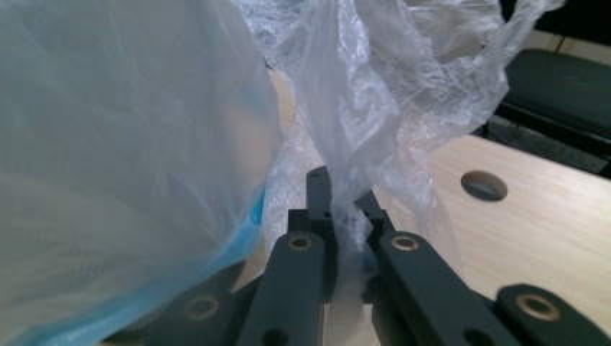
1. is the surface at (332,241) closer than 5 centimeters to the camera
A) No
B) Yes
A
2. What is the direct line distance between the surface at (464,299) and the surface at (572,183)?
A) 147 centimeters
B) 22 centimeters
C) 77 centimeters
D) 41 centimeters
D
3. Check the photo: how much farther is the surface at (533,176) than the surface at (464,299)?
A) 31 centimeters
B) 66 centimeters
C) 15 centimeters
A
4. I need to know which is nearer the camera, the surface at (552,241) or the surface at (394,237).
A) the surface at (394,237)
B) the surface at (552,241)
A
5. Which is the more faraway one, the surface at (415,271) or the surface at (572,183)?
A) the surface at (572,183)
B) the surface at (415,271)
A
